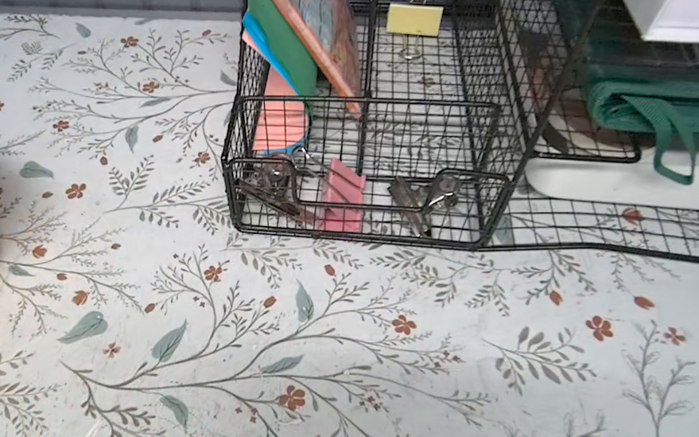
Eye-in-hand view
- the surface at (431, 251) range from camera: 16 inches.
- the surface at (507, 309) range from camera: 15 inches.
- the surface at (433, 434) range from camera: 13 inches.
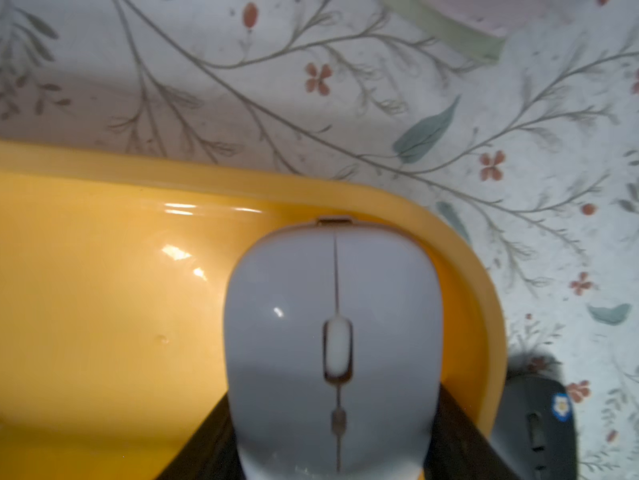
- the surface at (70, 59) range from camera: 4 inches.
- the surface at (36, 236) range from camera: 5 inches.
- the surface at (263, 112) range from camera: 5 inches.
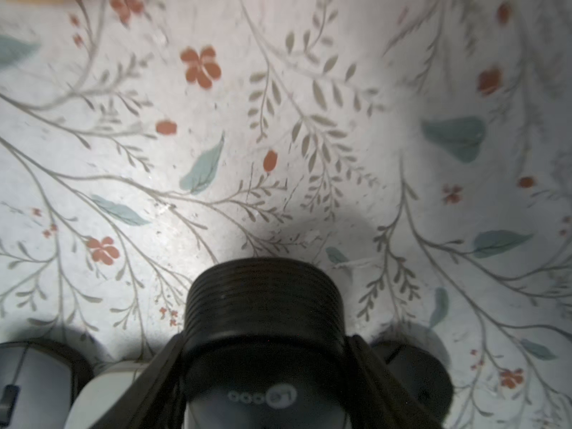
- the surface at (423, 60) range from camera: 4 inches.
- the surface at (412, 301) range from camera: 6 inches.
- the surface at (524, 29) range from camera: 4 inches.
